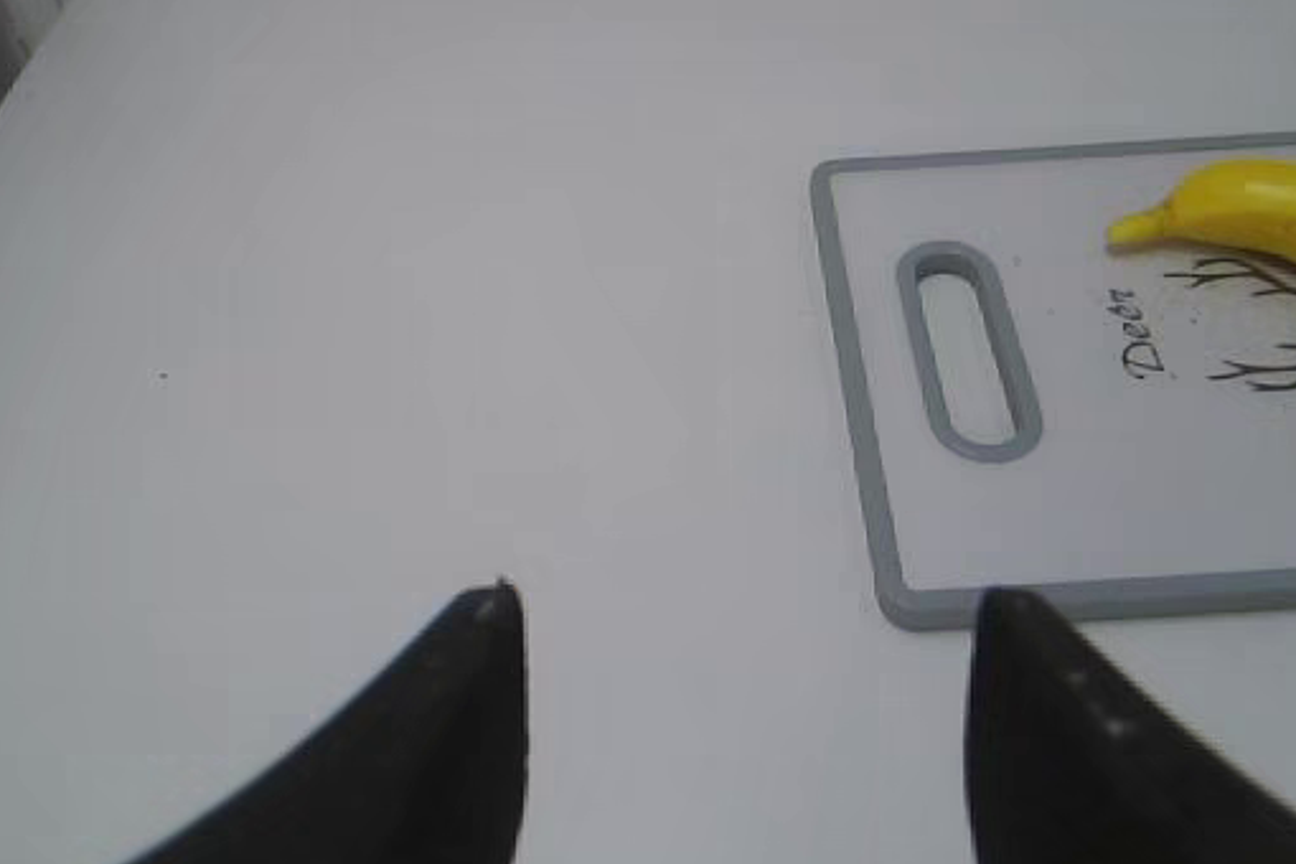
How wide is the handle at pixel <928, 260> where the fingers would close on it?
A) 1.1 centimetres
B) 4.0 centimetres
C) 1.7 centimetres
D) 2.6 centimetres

B)

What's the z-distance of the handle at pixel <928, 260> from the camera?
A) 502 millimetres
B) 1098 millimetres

A)

